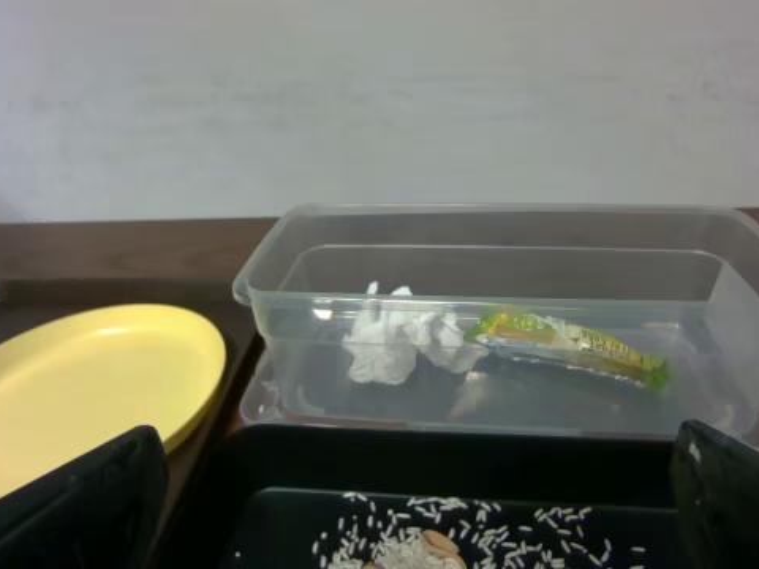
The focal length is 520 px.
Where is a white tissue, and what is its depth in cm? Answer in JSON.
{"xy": [392, 332], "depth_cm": 28.5}
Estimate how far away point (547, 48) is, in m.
0.521
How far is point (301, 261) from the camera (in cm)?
36.4
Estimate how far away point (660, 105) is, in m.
0.545
